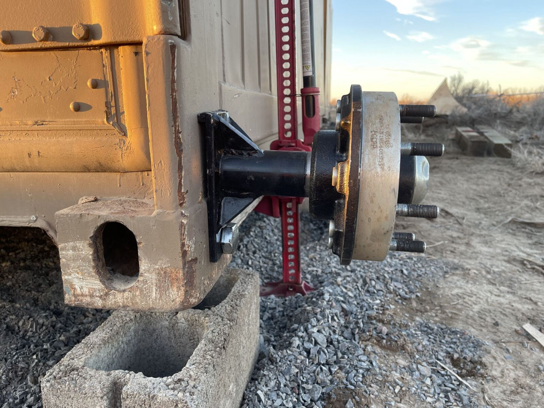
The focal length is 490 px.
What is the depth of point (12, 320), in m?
0.957
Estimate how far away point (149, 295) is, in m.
0.590
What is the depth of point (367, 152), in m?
0.536
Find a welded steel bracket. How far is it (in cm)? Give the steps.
Location: (216, 196)
Opposite edges: (215, 261), (225, 110)
Size in pixels = sqrt((225 - 215)^2 + (261 - 110)^2) = 151 px
True size ≈ 19.5 cm
Distance = focal length * true size / size in pixels = 490 * 19.5 / 151 = 63.3 cm
